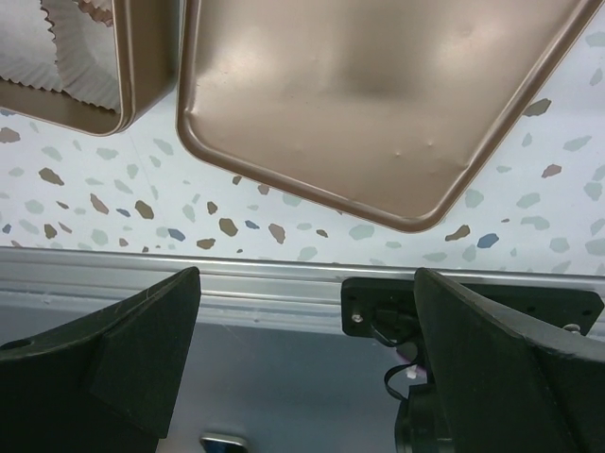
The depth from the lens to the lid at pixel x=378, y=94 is 21.6 centimetres.
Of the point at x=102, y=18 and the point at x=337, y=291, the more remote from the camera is the point at x=337, y=291.
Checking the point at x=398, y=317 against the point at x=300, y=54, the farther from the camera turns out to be the point at x=398, y=317.
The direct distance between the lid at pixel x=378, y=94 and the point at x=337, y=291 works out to 17.3 centimetres.
